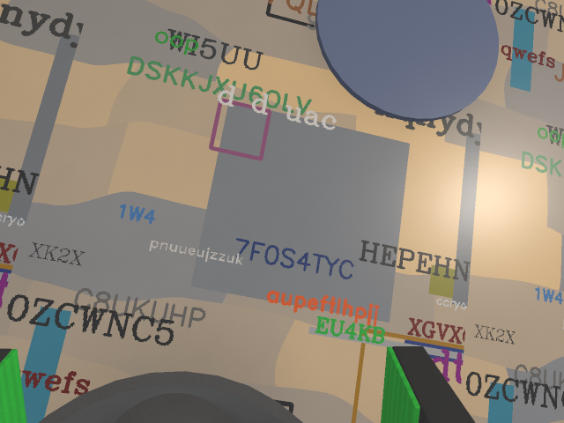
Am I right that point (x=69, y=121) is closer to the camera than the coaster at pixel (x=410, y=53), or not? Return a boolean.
true
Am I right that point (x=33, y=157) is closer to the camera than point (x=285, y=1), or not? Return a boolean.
true
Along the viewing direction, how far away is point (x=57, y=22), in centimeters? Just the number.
23.1
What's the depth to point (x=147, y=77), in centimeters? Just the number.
23.4
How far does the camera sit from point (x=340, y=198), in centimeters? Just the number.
24.0
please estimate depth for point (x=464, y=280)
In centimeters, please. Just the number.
24.3
